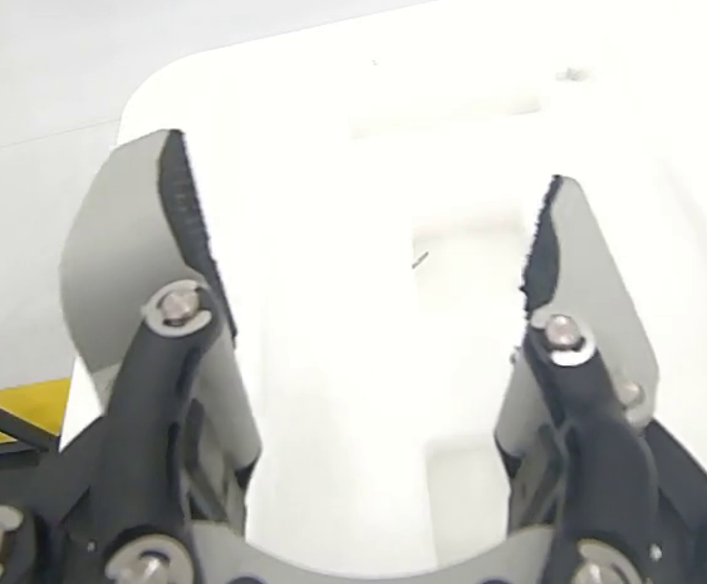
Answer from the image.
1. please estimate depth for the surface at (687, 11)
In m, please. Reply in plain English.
That's 0.332 m.
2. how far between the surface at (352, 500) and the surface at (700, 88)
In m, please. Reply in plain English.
It's about 0.274 m.
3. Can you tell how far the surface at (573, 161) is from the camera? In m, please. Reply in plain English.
The camera is 0.259 m from the surface at (573, 161).
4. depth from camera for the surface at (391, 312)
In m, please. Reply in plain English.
About 0.242 m from the camera.
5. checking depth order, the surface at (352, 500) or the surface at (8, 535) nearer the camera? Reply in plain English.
Looks like the surface at (8, 535).
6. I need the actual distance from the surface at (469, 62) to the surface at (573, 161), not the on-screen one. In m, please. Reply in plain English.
~0.082 m
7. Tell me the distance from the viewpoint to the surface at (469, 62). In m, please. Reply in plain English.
Looks like 0.297 m.
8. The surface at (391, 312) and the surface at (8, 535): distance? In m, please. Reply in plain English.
That's roughly 0.175 m.
